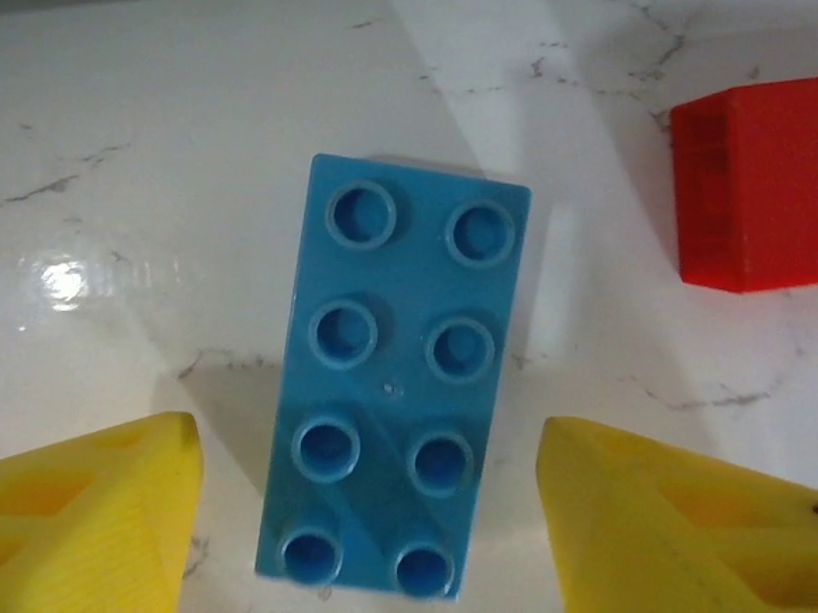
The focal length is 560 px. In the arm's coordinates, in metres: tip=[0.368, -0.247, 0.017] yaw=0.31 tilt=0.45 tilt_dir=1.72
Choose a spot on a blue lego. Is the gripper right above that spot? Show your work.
Blue lego: pixel (409, 263)
Spot straight below the gripper: (369, 443)
Gap right in the picture ~ 0.004 m
Gap up in the picture ~ 0.032 m
Picture right, in the arm's axes = (cos(yaw), sin(yaw)) = (cos(0.31), sin(0.31)) = (0.952, 0.305)
Picture up, in the arm's axes = (-sin(yaw), cos(yaw)) = (-0.305, 0.952)
Move = gap right * picture right + gap up * picture up = 0.004 * (0.952, 0.305) + 0.032 * (-0.305, 0.952) = (-0.006, 0.032) m
Target = tip + move = (0.368, -0.247) + (-0.006, 0.032) = (0.362, -0.215) m
Distance to move = sqrt((-0.006)**2 + 0.032**2) = 0.033 m
Lined up (within 0.02 m)? 0.033 >= 0.02, so no
